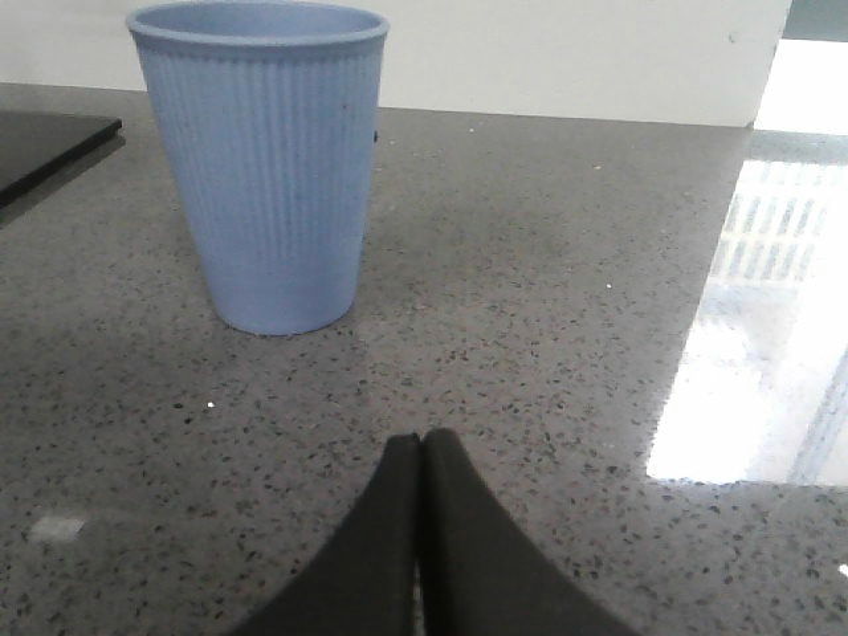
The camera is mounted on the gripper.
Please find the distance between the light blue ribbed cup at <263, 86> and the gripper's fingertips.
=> 12.8 cm
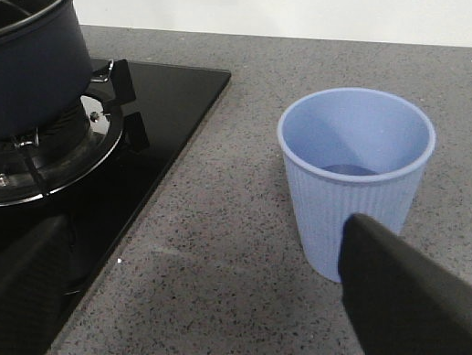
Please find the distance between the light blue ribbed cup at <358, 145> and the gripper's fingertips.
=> 20.8 cm
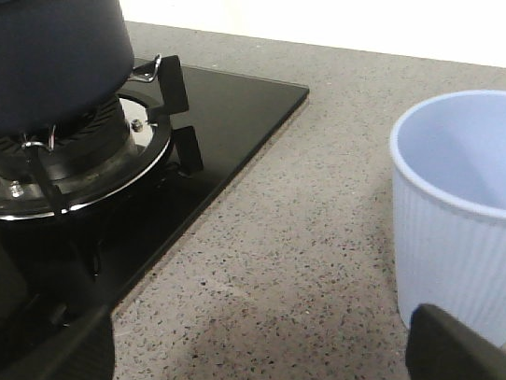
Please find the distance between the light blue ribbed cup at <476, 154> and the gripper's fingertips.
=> 14.6 cm
